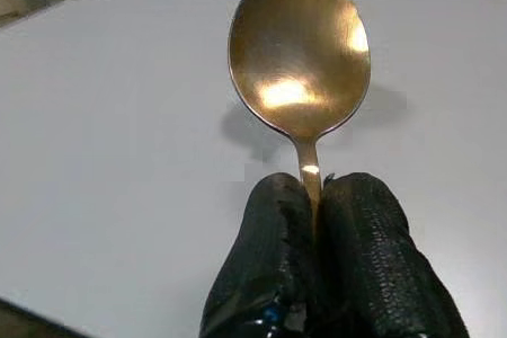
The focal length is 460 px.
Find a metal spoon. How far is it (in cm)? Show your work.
Position in the image: (299, 59)
Endpoints: (254, 112), (366, 41)
Size in the image = √((366 - 254)² + (112 - 41)²) = 133 px
Physical size ≈ 3.9 cm
Distance from the camera = focal length × physical size / size in the image = 460 × 3.9 / 133 = 13.5 cm
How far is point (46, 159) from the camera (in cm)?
35.3
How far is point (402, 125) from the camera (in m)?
0.37
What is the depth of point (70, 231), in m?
0.29
